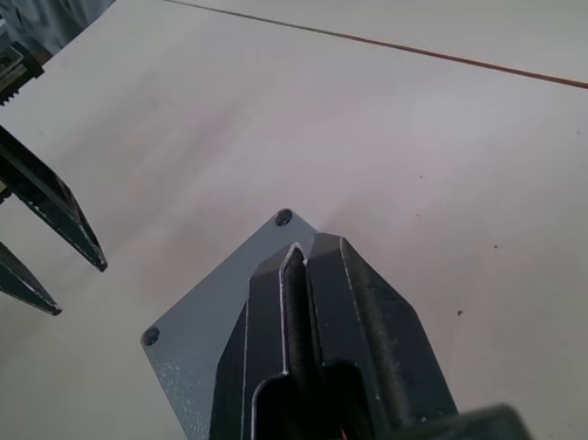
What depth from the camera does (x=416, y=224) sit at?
0.205 m

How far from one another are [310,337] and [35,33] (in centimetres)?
109.7

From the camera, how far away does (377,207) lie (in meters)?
0.216

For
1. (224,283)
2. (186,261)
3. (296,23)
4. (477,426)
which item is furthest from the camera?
(296,23)

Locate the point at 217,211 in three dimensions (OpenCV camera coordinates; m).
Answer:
(-0.044, -0.005, 0.266)

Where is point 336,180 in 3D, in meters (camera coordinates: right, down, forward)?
(0.021, -0.020, 0.237)

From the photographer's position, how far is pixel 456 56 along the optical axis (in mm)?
284

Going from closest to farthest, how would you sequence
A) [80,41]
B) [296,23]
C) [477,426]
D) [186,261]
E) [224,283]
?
[477,426] → [224,283] → [186,261] → [296,23] → [80,41]

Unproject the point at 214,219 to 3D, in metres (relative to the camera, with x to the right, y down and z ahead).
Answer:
(-0.045, 0.000, 0.262)

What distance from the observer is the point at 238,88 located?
0.344 m

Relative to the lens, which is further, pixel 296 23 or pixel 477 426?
pixel 296 23

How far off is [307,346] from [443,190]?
0.164 meters

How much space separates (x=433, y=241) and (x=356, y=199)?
0.044 metres

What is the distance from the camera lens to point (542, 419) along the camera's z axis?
0.478 ft

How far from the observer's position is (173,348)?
0.141 m

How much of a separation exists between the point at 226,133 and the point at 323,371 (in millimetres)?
266

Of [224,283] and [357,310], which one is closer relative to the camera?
[357,310]

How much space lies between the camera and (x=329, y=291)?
0.073m

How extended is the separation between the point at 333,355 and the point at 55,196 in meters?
0.168

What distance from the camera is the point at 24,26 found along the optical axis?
95.9cm

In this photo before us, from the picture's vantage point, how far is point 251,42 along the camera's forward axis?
0.379 meters

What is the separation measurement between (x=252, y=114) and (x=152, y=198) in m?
0.087
